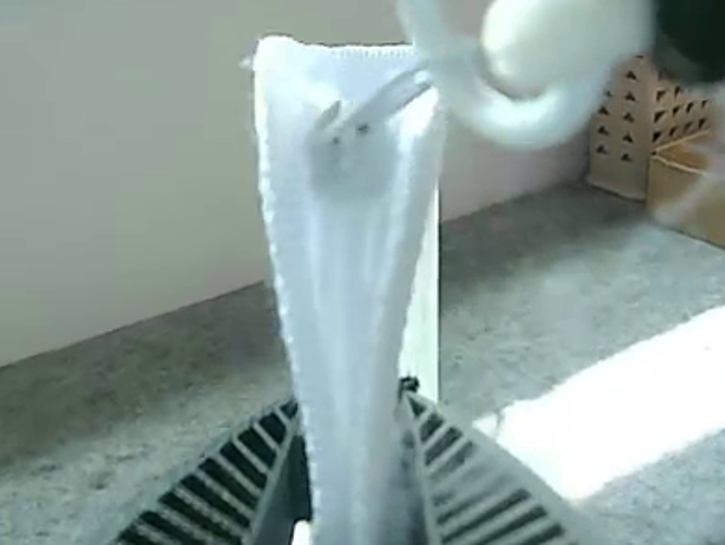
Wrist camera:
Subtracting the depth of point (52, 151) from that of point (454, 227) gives 14.6 cm.
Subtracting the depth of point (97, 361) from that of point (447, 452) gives -36.7 cm.
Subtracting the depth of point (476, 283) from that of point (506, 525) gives -43.4 cm.
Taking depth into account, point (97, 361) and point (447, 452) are 40.3 cm apart.
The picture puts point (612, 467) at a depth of 37.7 cm.
